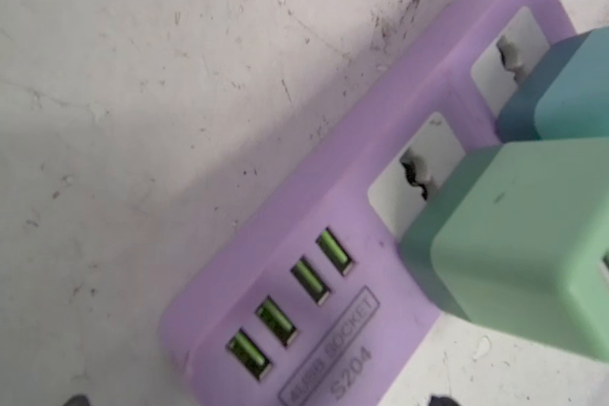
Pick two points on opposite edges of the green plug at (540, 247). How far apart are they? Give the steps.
Real span: about 4.6 cm
Opposite edges: (501, 331), (594, 137)
Apparent span = sqrt((594 - 501)^2 + (331 - 137)^2) = 215 px
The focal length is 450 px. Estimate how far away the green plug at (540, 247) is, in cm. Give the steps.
Distance from the camera = focal length * real span / apparent span = 450 * 4.6 / 215 = 9.6 cm
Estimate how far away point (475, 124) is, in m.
0.133
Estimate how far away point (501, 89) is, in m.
0.138
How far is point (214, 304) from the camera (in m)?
0.112
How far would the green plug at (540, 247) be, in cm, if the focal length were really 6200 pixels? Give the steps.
Distance from the camera = focal length * real span / apparent span = 6200 * 4.6 / 215 = 132.7 cm
